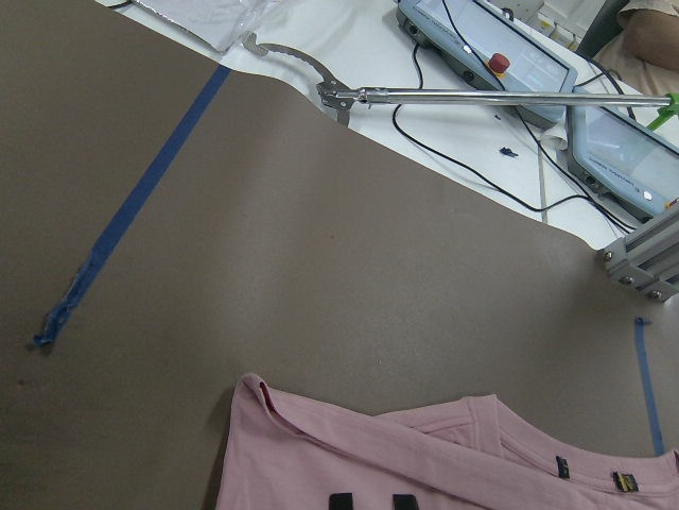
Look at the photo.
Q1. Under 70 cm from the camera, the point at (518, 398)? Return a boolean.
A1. true

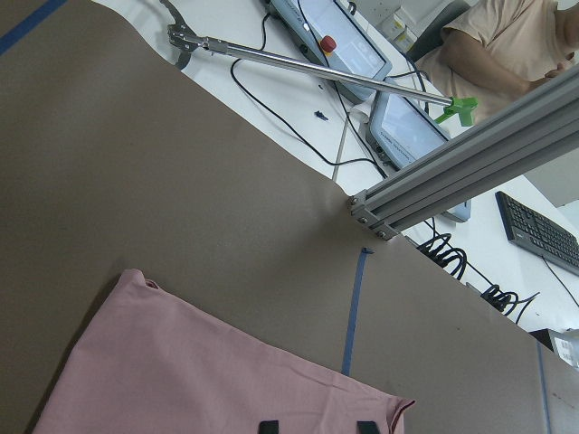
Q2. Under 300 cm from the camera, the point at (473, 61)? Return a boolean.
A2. true

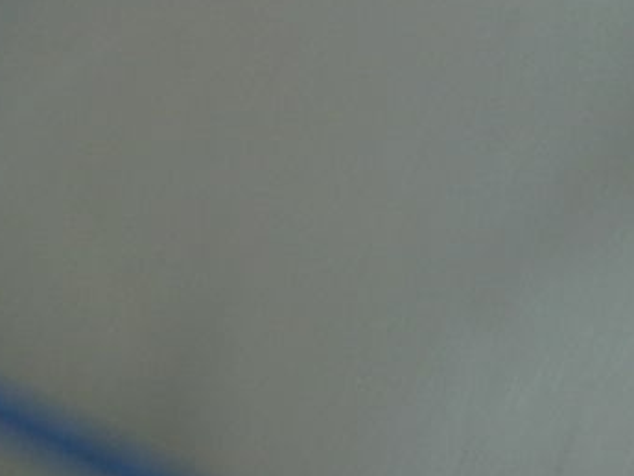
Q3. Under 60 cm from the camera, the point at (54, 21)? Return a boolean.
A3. true

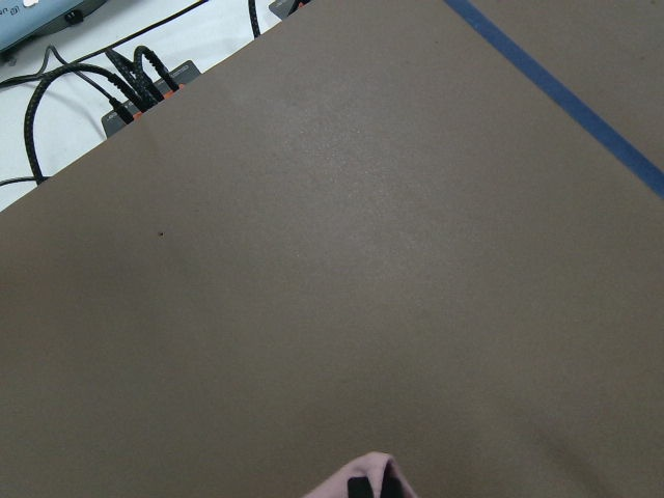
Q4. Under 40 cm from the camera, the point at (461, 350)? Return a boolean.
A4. true

